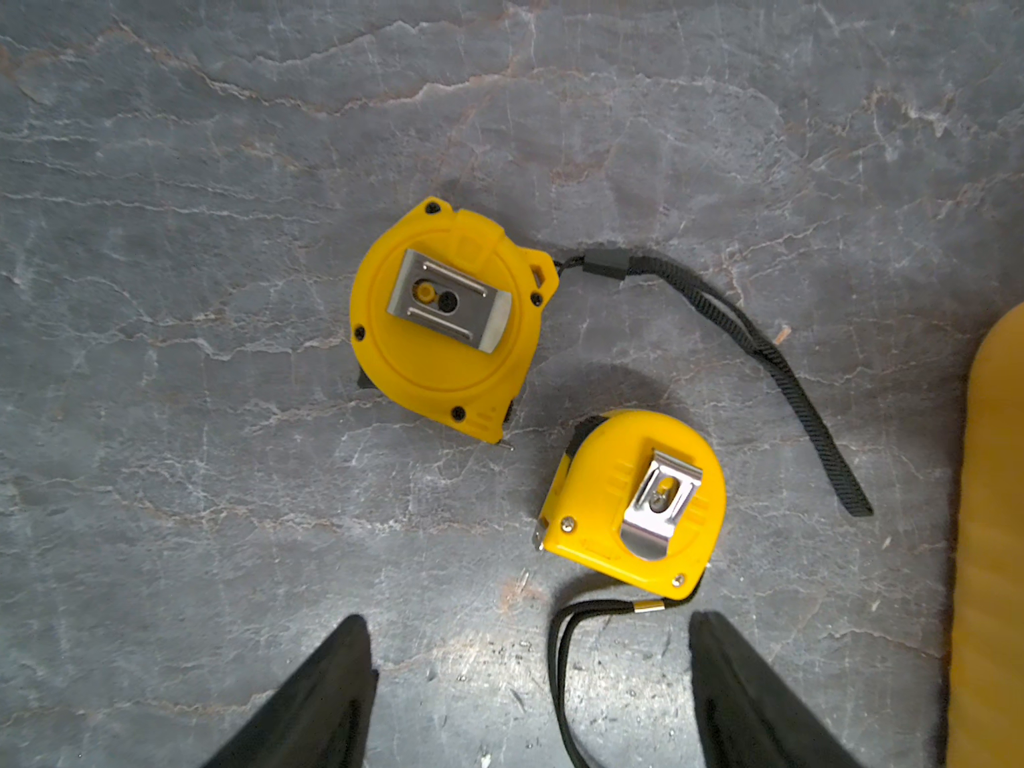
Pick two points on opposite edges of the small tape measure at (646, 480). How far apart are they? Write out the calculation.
True size ≈ 5.3 cm
Opposite edges: (609, 575), (672, 418)
Apparent size = √((672 − 609)² + (575 − 418)²) = 169 px
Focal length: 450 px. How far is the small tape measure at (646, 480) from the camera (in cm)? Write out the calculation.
Depth = focal length × true size ÷ apparent size = 450 × 5.3 ÷ 169 = 14.1 cm
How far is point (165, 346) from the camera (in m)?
0.15
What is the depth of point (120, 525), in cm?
14.9
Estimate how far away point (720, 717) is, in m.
0.08
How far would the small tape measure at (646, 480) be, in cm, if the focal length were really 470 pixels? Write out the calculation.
Depth = focal length × true size ÷ apparent size = 470 × 5.3 ÷ 169 = 14.7 cm
